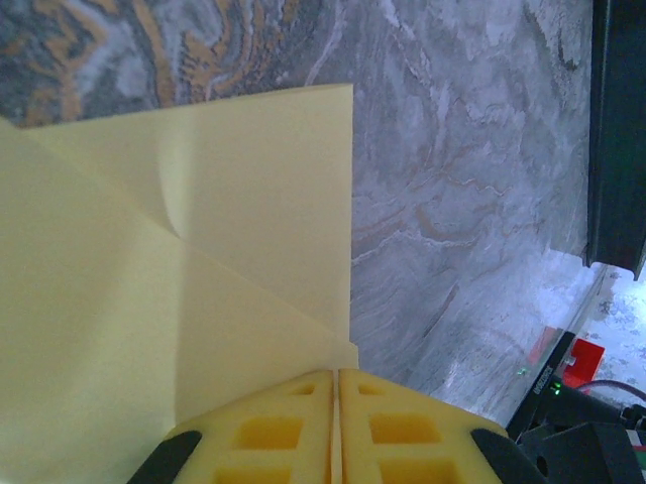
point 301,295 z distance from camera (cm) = 7.9
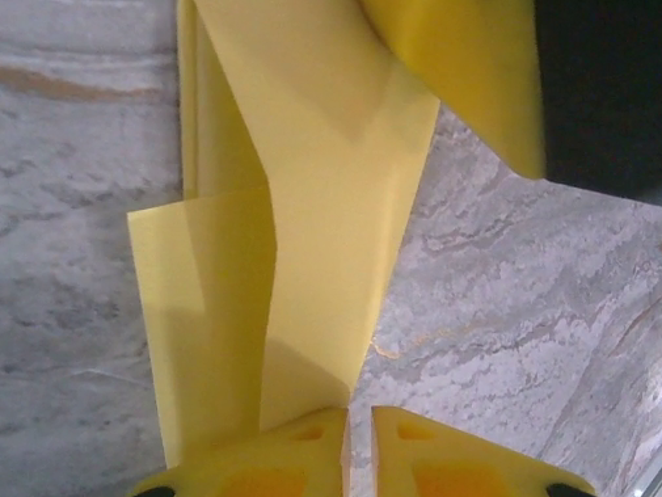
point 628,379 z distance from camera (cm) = 16.8
